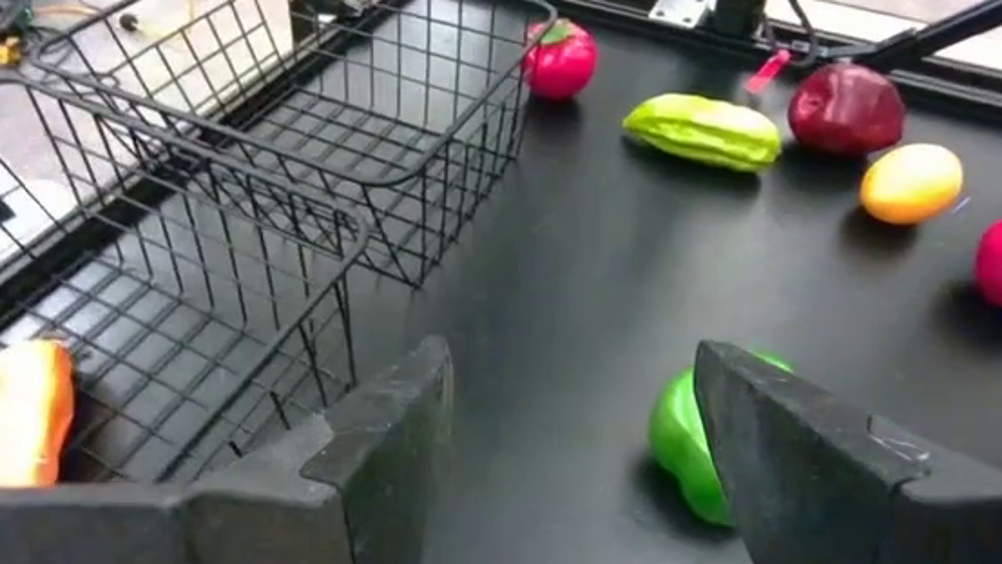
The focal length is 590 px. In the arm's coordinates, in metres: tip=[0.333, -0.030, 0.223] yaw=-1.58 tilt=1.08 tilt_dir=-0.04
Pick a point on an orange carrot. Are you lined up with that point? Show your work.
Orange carrot: pixel (33, 403)
Where the gripper would land if lowered straight down: below the picture
Error right in the picture: about -0.257 m
Error up in the picture: about 0.089 m
Picture right, in the arm's axes = (cos(yaw), sin(yaw)) = (cos(-1.58), sin(-1.58)) = (-0.009, -1.000)
Picture up, in the arm's axes = (-sin(yaw), cos(yaw)) = (1.000, -0.009)
Move = error right * picture right + error up * picture up = -0.257 * (-0.009, -1.000) + 0.089 * (1.000, -0.009) = (0.091, 0.256) m
Goal = tip + move = (0.333, -0.030) + (0.091, 0.256) = (0.424, 0.226) m
Length of the move = sqrt(0.091^2 + 0.256^2) = 0.272 m
Lined up (within 0.02 m)? 0.272 >= 0.02, so no
